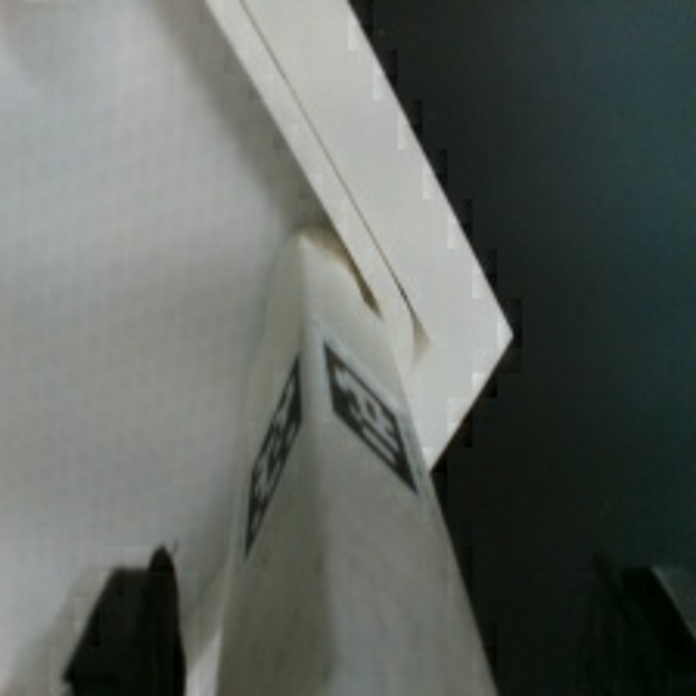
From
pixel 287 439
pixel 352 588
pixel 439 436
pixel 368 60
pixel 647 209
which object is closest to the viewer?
pixel 352 588

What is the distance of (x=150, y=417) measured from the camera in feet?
0.589

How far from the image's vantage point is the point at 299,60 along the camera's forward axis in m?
0.138

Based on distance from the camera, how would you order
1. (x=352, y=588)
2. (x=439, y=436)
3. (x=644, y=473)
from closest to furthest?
1. (x=352, y=588)
2. (x=439, y=436)
3. (x=644, y=473)

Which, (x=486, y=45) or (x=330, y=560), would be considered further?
(x=486, y=45)

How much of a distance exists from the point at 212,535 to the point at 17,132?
10.2 centimetres

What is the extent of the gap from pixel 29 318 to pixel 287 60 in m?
0.104

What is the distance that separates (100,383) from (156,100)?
0.198ft

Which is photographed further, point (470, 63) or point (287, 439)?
point (470, 63)

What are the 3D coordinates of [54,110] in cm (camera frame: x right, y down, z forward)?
(-9.4, -4.1, 15.5)

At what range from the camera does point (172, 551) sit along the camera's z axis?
192mm

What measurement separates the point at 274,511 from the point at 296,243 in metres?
0.076

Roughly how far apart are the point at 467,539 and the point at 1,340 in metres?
0.181

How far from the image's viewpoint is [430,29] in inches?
6.59

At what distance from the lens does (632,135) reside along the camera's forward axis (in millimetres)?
185

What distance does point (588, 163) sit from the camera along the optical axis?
184mm

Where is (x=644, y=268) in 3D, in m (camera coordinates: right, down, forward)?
(0.116, -0.017, 0.196)

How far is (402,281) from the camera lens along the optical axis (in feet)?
0.510

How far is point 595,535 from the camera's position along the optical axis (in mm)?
220

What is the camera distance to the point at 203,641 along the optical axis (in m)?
0.178

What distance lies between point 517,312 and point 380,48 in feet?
0.258

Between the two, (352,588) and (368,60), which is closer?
(352,588)

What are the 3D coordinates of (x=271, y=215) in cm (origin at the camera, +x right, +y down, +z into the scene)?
(-2.8, -2.5, 17.1)
